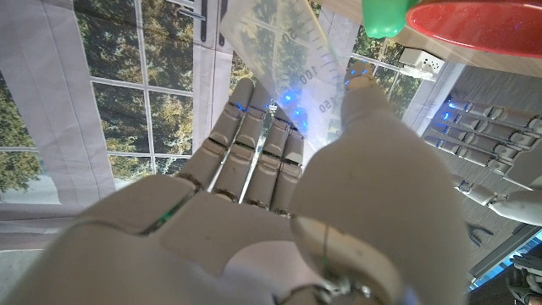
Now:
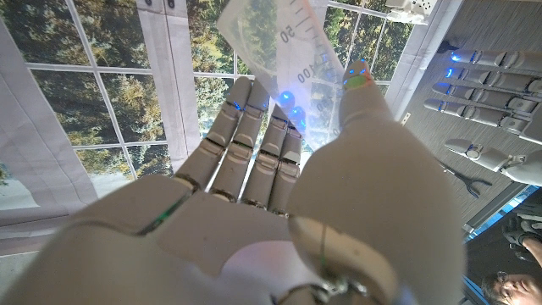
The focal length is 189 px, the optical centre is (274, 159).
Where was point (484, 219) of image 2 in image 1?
[486, 269]
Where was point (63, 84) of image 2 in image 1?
[115, 97]
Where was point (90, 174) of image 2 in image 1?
[115, 178]
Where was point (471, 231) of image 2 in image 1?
[472, 281]
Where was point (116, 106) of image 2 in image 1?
[155, 120]
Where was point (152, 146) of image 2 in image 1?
[178, 159]
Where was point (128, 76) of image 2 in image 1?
[171, 96]
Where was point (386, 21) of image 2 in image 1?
[399, 74]
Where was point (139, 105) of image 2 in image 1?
[175, 121]
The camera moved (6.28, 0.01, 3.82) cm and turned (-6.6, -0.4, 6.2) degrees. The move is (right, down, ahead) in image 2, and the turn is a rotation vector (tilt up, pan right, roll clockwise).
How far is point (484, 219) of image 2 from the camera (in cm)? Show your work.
In image 1: (486, 269)
Lens distortion: small, but non-square pixels can throw off triangulation
Depth ≈ 136.6 cm
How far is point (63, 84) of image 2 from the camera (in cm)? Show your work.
In image 1: (115, 97)
Lens distortion: small, but non-square pixels can throw off triangulation
Depth ≈ 44.0 cm
